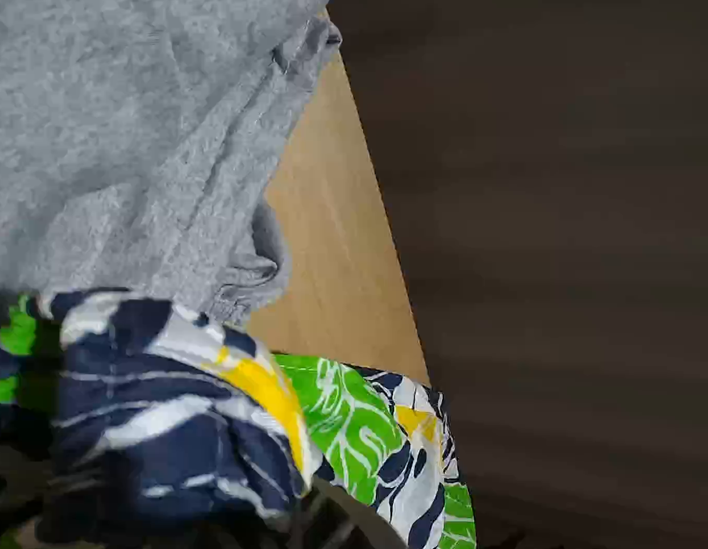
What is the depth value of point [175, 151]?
5.7 inches
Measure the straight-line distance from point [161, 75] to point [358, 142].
6.3 inches
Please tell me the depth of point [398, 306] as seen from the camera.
12.5 inches
